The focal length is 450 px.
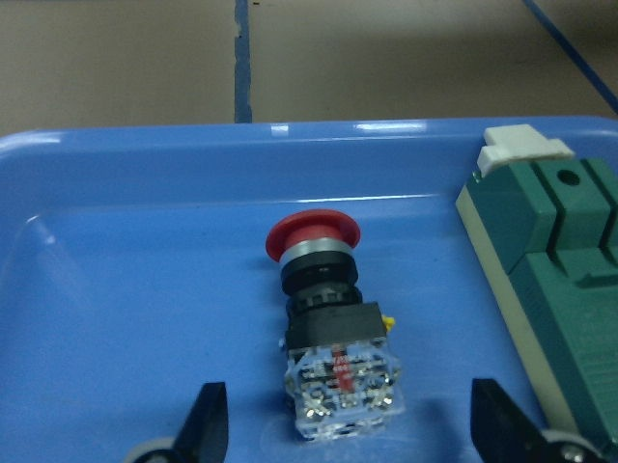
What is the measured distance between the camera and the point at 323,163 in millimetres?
209

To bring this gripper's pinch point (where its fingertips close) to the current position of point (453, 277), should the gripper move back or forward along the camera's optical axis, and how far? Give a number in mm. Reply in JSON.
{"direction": "forward", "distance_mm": 35}

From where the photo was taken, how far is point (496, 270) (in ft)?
0.610

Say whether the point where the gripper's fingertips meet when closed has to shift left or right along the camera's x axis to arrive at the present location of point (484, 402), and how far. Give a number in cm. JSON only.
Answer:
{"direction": "right", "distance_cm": 3.9}

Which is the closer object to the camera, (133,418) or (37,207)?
(133,418)

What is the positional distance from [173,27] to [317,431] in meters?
0.289

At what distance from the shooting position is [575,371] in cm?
14.0

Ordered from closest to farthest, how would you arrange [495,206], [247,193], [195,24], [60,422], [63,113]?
[60,422] < [495,206] < [247,193] < [63,113] < [195,24]

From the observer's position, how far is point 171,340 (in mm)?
170

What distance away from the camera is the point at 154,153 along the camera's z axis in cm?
19.8

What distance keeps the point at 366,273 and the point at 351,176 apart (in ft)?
0.163

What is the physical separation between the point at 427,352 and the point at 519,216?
6.3 centimetres

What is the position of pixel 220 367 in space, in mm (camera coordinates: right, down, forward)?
(-34, 51, 165)

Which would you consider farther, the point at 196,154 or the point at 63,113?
the point at 63,113

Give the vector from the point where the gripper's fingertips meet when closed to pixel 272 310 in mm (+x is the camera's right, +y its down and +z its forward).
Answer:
(-28, -27, 19)

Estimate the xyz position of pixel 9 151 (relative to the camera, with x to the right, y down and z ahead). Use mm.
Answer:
(-130, -34, 189)

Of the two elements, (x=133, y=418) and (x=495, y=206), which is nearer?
(x=133, y=418)

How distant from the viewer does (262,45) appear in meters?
0.306

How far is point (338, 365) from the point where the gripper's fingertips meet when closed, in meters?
0.030

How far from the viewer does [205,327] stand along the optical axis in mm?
173

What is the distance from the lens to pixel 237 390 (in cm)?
16.0

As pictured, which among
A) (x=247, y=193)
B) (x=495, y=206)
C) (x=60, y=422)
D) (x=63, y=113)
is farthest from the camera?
(x=63, y=113)

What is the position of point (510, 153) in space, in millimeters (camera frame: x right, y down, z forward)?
(82, -32, 186)

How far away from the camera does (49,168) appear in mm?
194

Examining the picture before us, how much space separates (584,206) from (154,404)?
6.65 inches
